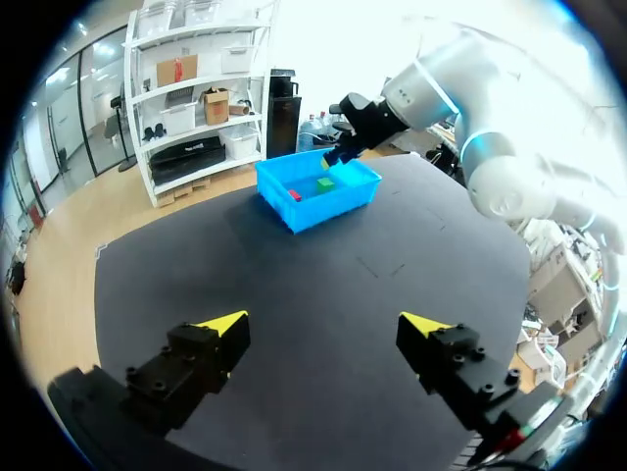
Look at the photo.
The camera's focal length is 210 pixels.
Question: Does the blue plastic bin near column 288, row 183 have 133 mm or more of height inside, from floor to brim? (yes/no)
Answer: No.

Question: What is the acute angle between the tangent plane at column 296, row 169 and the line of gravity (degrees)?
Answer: 5 degrees.

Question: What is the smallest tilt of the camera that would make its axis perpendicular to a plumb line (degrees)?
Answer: 45 degrees.

